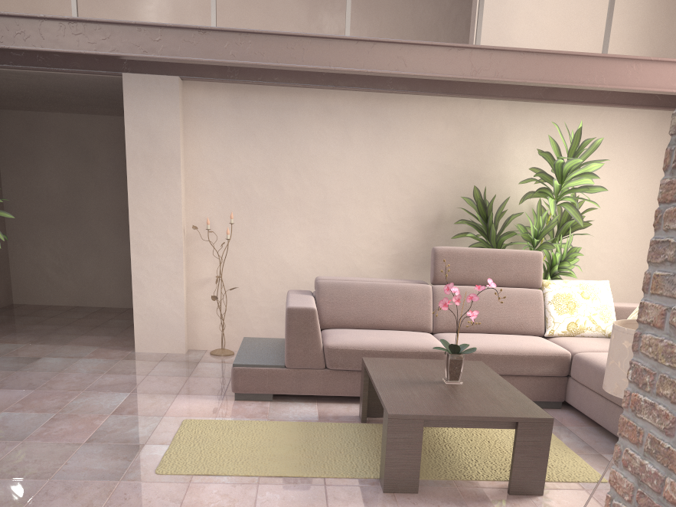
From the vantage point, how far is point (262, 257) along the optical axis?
5.80 meters

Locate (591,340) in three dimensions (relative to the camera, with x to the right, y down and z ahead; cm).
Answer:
(170, 57, 466)

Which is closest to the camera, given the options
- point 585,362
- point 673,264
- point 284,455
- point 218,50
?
point 673,264

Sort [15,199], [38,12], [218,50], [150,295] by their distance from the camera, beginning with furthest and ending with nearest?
[15,199], [38,12], [150,295], [218,50]

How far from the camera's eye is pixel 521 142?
5.88 meters

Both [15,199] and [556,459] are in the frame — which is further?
[15,199]

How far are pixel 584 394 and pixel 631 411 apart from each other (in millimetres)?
2368

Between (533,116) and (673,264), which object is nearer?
(673,264)

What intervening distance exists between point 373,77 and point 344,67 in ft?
2.44

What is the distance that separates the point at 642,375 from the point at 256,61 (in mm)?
3823

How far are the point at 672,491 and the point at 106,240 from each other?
7390mm

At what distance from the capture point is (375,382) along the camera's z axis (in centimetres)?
334

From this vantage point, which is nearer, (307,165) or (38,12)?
(307,165)

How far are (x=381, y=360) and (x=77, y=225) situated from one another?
529 cm

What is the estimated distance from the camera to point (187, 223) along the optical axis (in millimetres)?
5758

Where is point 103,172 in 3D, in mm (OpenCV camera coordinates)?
(-2546, -833, 8067)

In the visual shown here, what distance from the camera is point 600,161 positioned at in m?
5.17

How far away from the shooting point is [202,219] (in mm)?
5763

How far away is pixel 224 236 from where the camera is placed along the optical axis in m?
5.78

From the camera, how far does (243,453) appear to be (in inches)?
126

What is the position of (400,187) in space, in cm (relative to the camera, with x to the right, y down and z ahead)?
(49, -50, 584)

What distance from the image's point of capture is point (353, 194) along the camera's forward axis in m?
5.82

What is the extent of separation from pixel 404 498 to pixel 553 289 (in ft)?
8.63
